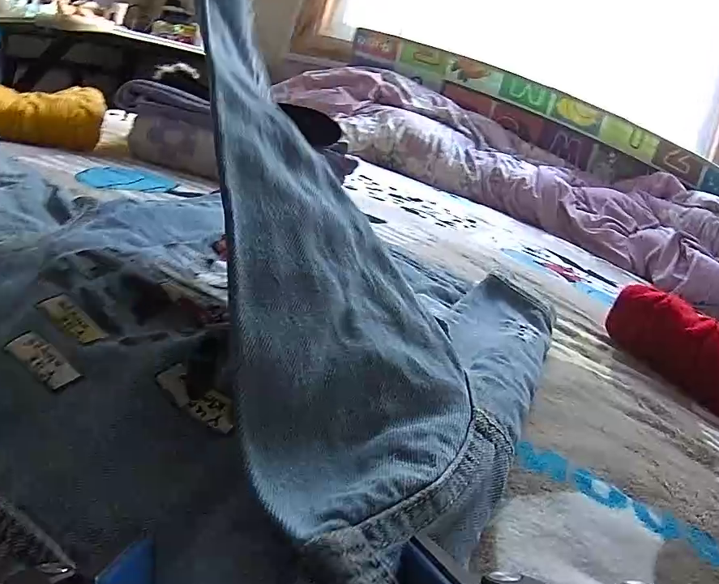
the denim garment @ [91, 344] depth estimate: 8.4 in
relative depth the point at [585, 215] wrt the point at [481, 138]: -9.6 in
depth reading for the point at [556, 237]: 59.2 in
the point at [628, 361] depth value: 20.1 in
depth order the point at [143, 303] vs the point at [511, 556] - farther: The point at [143, 303]
